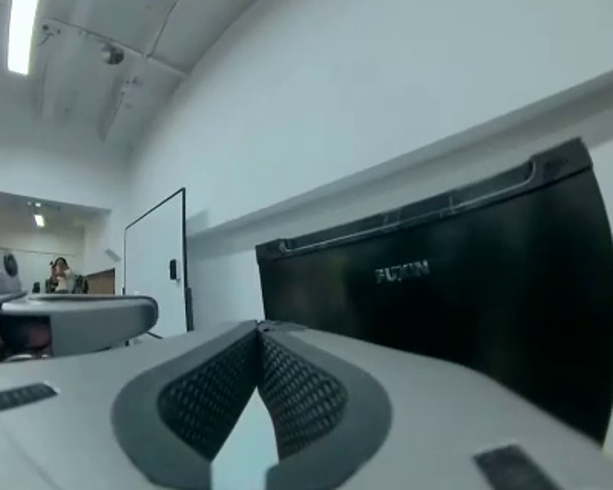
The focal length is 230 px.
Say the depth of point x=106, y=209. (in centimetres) 223.5 centimetres
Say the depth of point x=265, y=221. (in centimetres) 116.9 centimetres
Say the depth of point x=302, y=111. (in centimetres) 88.6 centimetres
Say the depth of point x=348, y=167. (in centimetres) 78.3 centimetres
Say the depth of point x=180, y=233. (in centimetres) 112.9 centimetres
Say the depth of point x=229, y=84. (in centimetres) 119.0 centimetres
